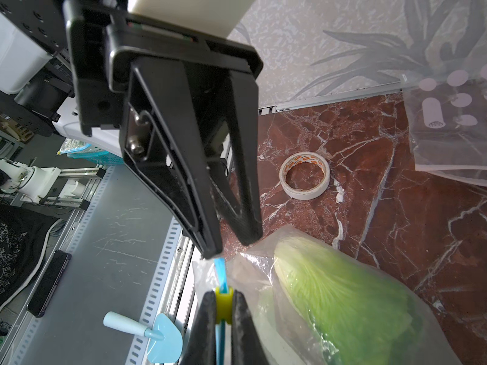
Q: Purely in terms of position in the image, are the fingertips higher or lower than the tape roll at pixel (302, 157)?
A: lower
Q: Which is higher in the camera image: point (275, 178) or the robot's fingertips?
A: point (275, 178)
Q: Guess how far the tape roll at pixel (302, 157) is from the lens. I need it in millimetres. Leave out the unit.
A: 431
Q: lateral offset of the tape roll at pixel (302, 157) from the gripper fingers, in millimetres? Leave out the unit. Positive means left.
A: -167
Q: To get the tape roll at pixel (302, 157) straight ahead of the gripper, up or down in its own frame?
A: down
